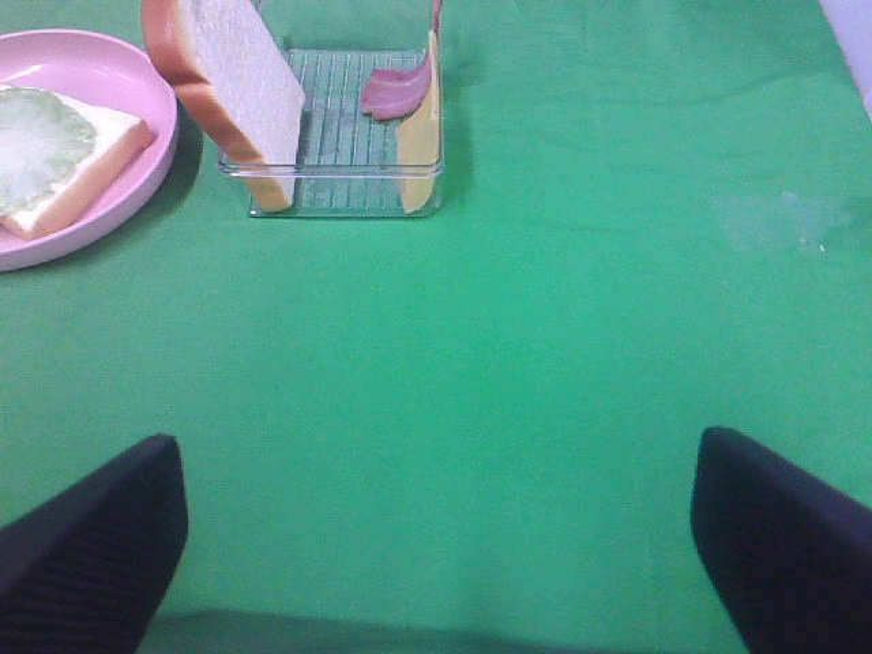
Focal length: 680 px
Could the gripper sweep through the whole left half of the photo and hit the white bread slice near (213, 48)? yes
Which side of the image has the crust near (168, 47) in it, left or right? left
